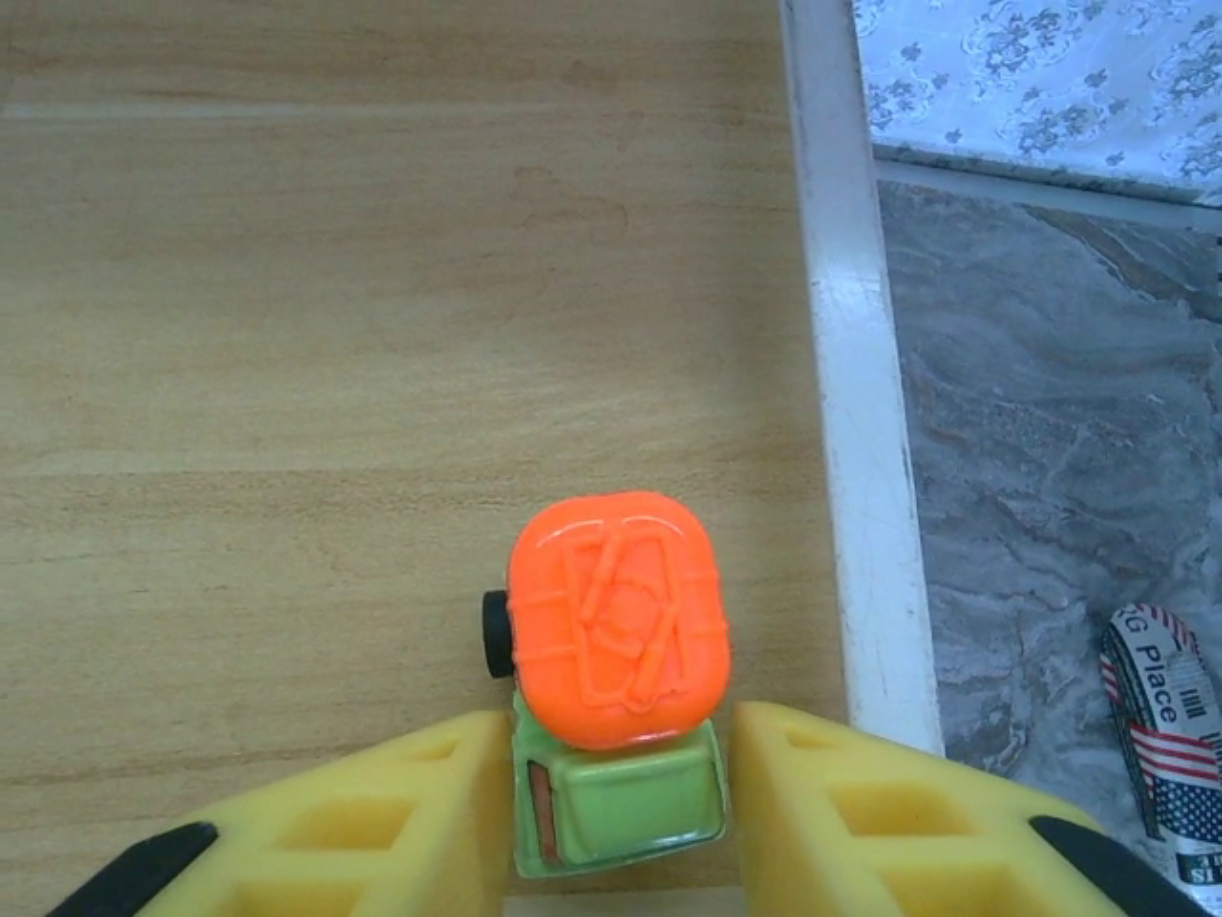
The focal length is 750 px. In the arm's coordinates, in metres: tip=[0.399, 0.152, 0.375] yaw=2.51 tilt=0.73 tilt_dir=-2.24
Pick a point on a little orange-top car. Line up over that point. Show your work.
Little orange-top car: at (615, 621)
Going straight down, the gripper lands at: (622, 741)
Offset right in the image ≈ -0.001 m
Offset up in the image ≈ 0.013 m
Image right, in the arm's axes = (cos(yaw), sin(yaw)) = (cos(2.51), sin(2.51)) = (-0.807, 0.590)
Image up, in the arm's axes = (-sin(yaw), cos(yaw)) = (-0.590, -0.807)
Move = offset right × image right + offset up × image up = -0.001 × (-0.807, 0.590) + 0.013 × (-0.590, -0.807) = (-0.007, -0.011) m
Goal = tip + move = (0.399, 0.152) + (-0.007, -0.011) = (0.392, 0.141) m
Length of the move = √((-0.007)² + (-0.011)²) = 0.013 m
Lined up before the move (within 0.02 m)? 0.013 < 0.02, so yes
